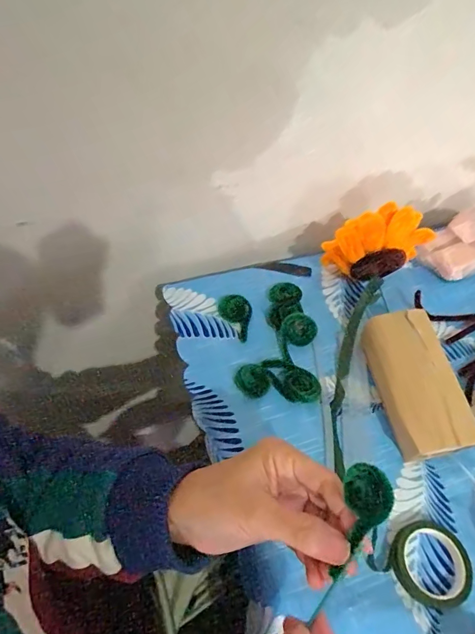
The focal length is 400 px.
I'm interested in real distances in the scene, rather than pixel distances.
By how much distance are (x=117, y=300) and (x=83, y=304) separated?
0.042 m

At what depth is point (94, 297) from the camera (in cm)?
49.8

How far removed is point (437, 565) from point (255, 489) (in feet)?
0.650

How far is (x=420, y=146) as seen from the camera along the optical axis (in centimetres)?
46.2

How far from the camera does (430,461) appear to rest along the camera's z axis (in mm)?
365

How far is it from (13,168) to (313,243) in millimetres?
361

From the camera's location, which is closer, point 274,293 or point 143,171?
point 143,171

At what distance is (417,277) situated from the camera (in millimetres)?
494

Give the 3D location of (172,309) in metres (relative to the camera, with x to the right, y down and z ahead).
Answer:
(-0.074, -0.008, 0.451)

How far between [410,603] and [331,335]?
0.243m

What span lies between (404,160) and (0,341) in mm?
544

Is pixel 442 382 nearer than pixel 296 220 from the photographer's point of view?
Yes

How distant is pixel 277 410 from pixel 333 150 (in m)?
0.288

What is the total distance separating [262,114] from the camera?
15.11 inches

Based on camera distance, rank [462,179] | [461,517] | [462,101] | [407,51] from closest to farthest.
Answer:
1. [461,517]
2. [407,51]
3. [462,101]
4. [462,179]

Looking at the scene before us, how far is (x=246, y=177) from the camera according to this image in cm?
43.4

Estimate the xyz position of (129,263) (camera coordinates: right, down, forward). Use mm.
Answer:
(-129, -64, 479)

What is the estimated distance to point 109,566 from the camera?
27.1 centimetres

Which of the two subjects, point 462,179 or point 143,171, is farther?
point 462,179

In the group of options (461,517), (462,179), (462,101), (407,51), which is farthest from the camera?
(462,179)

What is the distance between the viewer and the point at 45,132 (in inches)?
11.47

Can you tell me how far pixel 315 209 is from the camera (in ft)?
1.633

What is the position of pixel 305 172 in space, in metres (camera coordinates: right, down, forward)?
(0.077, -0.164, 0.455)
